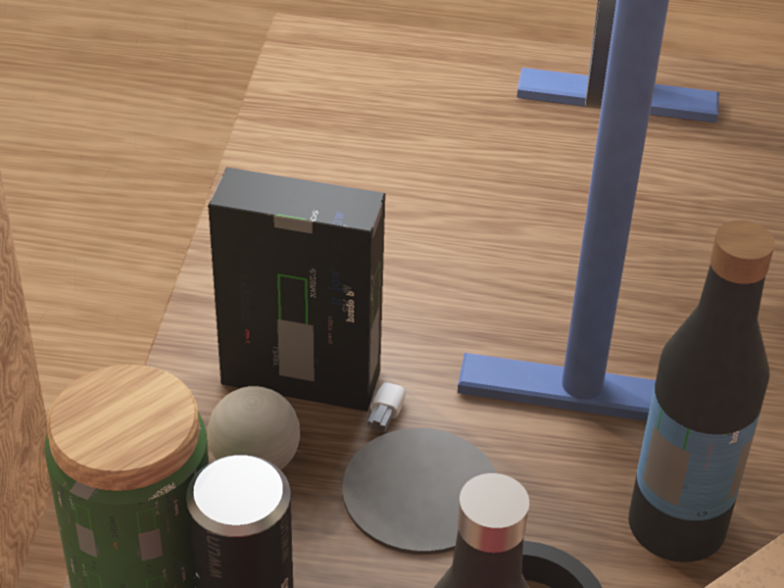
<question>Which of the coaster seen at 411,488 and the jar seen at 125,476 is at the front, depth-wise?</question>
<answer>the jar</answer>
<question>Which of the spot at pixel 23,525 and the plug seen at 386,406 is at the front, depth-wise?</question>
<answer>the plug seen at 386,406</answer>
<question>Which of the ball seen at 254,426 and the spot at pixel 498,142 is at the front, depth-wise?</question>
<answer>the ball seen at 254,426</answer>
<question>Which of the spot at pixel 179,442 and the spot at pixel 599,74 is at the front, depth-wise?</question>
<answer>the spot at pixel 179,442</answer>
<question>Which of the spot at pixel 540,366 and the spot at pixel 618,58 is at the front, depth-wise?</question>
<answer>the spot at pixel 618,58</answer>
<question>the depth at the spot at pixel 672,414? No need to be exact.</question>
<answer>0.87m</answer>
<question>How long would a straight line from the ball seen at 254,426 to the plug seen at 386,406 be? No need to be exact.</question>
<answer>0.10m</answer>
